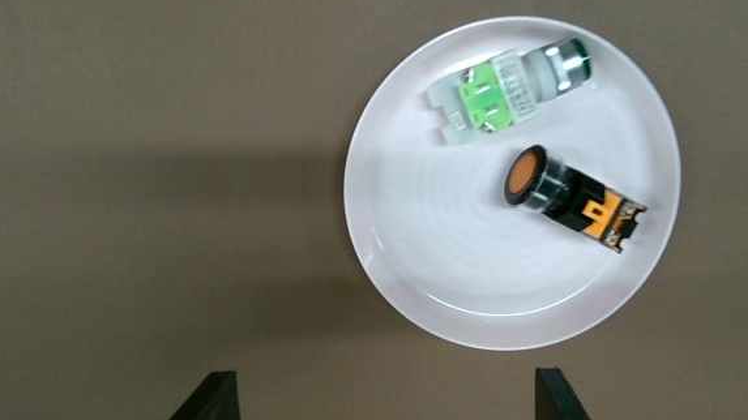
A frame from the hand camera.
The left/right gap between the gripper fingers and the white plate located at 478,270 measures 1.8 inches to the right.
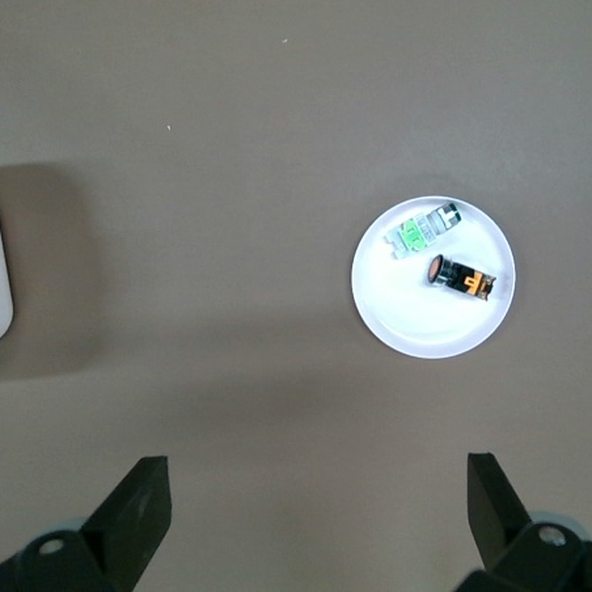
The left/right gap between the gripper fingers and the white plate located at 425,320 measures 4.0 inches to the right.
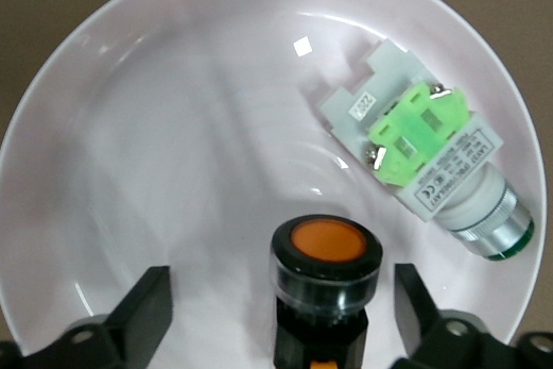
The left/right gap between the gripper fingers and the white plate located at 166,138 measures 1.5 inches to the left.
